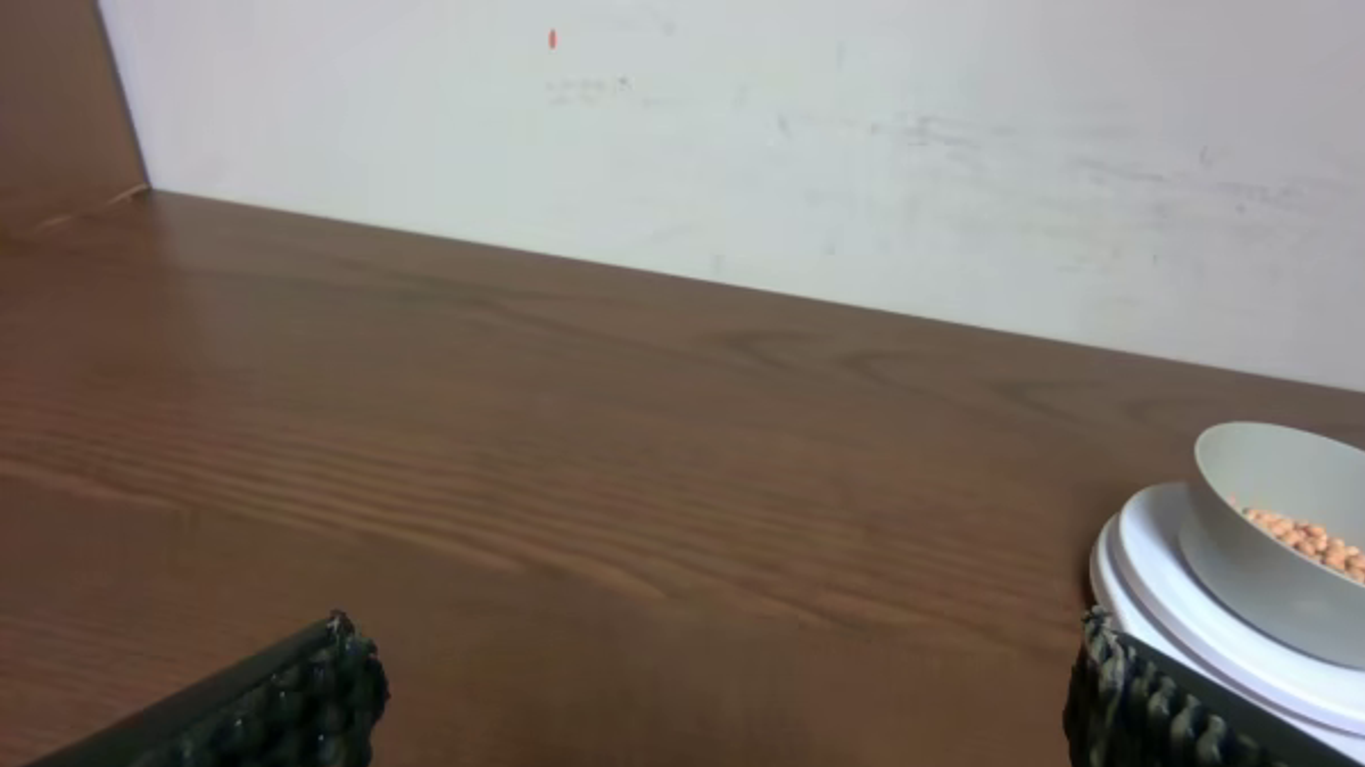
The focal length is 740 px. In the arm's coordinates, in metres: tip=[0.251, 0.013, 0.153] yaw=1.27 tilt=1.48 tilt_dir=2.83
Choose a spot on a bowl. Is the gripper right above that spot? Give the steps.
Bowl: pixel (1295, 474)
Spot straight below the gripper: below the picture
Offset right in the picture ≈ 0.287 m
Offset up in the picture ≈ 0.221 m
Picture right, in the arm's axes = (cos(yaw), sin(yaw)) = (cos(1.27), sin(1.27)) = (0.296, 0.955)
Picture up, in the arm's axes = (-sin(yaw), cos(yaw)) = (-0.955, 0.296)
Move = offset right * picture right + offset up * picture up = 0.287 * (0.296, 0.955) + 0.221 * (-0.955, 0.296) = (-0.126, 0.340) m
Goal = tip + move = (0.251, 0.013) + (-0.126, 0.340) = (0.125, 0.353) m
Length of the move = sqrt((-0.126)^2 + 0.340^2) = 0.363 m
Lined up (within 0.02 m)? 0.363 >= 0.02, so no
